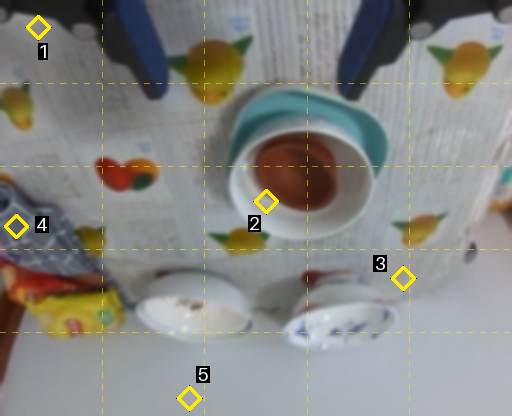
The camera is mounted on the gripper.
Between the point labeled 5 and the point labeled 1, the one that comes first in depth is the point labeled 1.
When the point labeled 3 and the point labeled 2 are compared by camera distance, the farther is the point labeled 3.
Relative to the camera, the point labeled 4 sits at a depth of 349 mm.
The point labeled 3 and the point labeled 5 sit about 436 mm from each other.
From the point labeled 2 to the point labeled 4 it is 339 mm.
